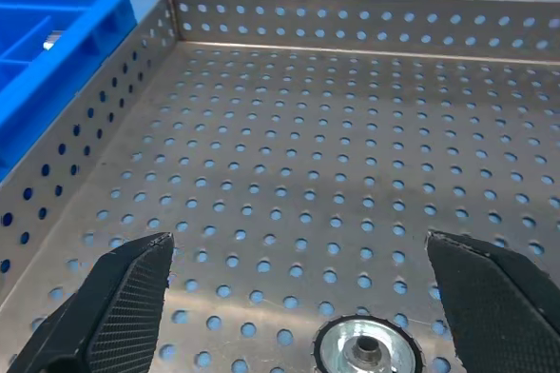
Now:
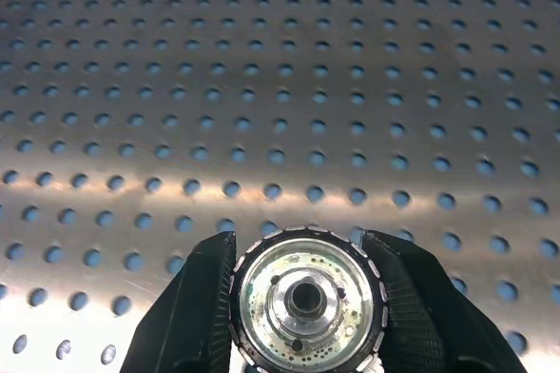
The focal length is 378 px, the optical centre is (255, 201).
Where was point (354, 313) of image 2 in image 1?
moved
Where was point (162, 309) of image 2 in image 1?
on the gripper
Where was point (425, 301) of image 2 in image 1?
on the gripper
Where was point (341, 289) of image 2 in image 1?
moved
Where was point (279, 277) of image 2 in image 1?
moved
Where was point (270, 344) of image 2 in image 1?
moved
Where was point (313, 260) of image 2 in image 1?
moved
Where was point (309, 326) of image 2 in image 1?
moved
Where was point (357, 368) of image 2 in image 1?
moved
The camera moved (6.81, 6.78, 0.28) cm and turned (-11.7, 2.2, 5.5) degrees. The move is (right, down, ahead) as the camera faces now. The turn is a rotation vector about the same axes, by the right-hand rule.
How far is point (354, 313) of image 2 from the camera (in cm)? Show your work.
Match in image 1: it moved, so can't triangulate
Depth by eye ≈ 8.2 cm
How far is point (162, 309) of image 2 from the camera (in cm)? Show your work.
Match in image 1: it moves with the camera, so can't triangulate
Depth by eye ≈ 7.0 cm
